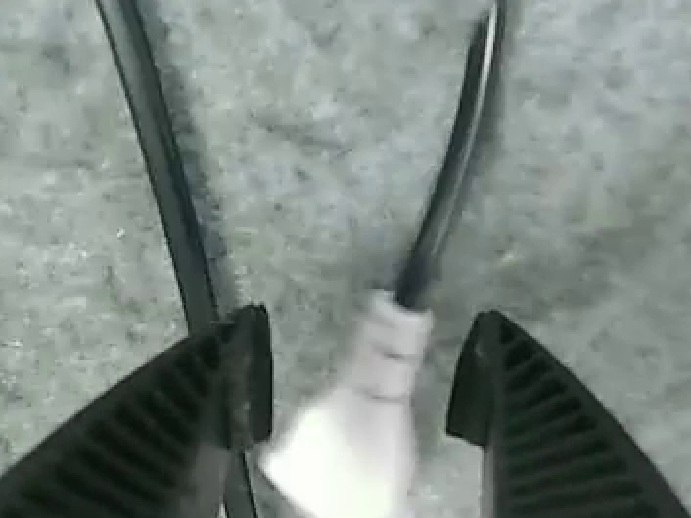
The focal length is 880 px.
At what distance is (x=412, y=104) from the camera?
0.123m

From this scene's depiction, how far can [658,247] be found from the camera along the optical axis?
0.136 m

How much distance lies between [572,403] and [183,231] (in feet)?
0.194

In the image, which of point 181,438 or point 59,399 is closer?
point 181,438

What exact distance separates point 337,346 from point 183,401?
0.039 m

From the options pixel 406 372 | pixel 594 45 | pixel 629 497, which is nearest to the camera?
pixel 629 497

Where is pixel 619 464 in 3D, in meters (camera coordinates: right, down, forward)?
(0.030, 0.022, 0.099)

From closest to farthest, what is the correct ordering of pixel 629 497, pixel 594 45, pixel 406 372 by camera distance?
pixel 629 497 → pixel 594 45 → pixel 406 372

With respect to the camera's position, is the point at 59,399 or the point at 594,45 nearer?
the point at 594,45

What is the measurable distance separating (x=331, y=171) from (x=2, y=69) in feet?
0.155

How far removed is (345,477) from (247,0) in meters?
0.076

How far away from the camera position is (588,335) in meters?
0.143

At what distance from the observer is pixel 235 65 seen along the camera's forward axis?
0.391 ft

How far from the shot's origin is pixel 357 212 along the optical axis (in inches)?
5.16

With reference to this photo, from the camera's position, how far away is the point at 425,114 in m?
0.124

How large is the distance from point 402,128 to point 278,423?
56 millimetres

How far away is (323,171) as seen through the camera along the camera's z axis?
12.8 centimetres

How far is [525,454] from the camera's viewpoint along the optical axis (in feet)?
0.331

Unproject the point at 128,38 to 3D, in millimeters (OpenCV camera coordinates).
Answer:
(-29, -29, 115)

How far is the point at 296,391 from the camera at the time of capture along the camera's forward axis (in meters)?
0.147

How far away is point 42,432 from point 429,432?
2.55 inches

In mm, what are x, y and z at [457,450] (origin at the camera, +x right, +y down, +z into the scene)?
(19, 33, 155)
